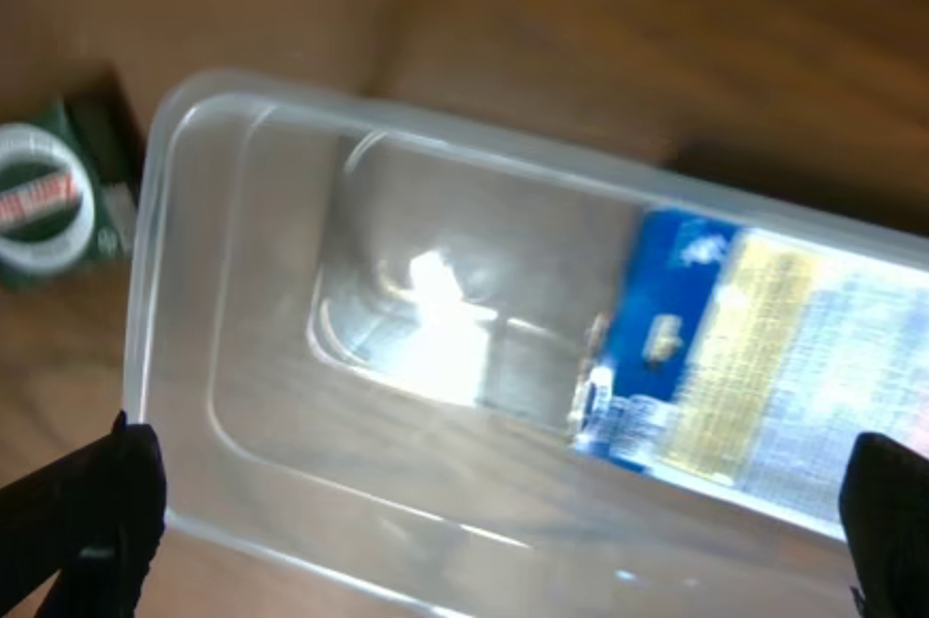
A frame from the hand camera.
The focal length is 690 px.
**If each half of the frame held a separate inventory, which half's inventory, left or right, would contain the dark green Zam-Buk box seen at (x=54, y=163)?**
left

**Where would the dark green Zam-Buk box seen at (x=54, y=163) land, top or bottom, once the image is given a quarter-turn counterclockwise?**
bottom

